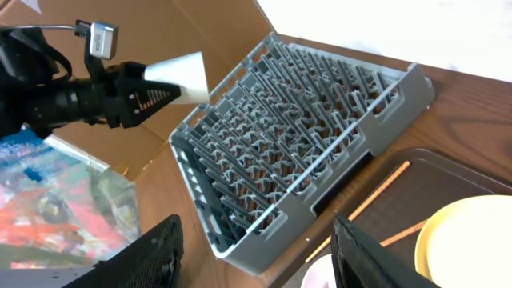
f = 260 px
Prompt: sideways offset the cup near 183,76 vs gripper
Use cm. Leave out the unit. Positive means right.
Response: -9.8

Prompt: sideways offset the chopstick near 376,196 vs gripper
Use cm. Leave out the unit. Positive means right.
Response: 20.2

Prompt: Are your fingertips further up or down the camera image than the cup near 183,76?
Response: down

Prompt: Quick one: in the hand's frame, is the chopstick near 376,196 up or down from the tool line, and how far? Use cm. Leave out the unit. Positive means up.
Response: -18.8

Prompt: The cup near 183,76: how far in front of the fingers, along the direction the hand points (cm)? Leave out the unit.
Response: 29.1

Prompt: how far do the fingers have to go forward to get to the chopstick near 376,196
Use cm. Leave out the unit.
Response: 28.3

